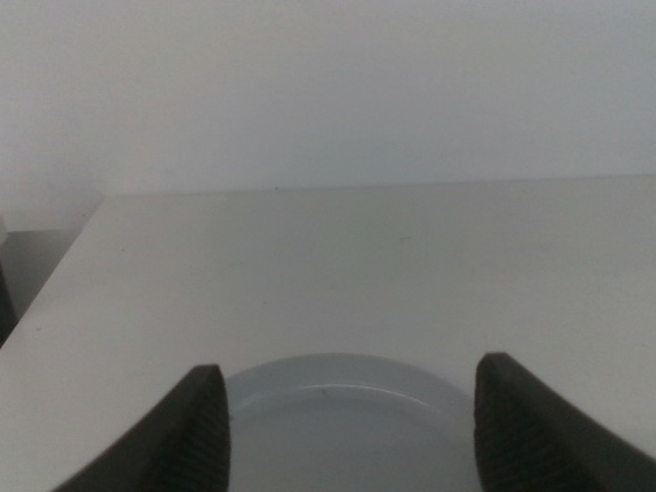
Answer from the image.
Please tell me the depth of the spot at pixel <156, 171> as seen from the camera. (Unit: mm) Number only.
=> 630
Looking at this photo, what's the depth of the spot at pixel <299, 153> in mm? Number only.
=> 623
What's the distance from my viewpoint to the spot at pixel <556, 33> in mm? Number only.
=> 571
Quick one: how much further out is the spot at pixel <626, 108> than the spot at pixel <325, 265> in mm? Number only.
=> 102
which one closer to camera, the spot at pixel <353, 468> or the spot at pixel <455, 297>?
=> spot at pixel <353, 468>
